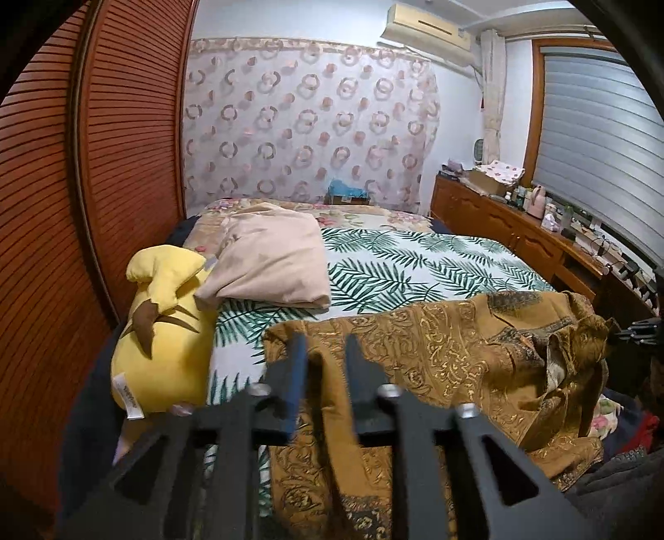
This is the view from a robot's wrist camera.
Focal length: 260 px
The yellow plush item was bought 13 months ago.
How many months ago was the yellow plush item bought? The yellow plush item was bought 13 months ago.
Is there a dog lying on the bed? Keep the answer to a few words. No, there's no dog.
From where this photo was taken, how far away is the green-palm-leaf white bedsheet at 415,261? It's roughly 43.9 cm from the lens.
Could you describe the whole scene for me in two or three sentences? This is a bedroom with a bed covered in a leafy printed sheet, where a golden-brown patterned garment, a beige bundle and a yellow plush item are lying. A reddish-brown slatted wooden panel stands on the left, and a wooden cabinet cluttered with small items runs beneath a window with closed blinds on the right. Dark gripper fingers reach in from the bottom of the view.
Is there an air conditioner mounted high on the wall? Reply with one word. Yes
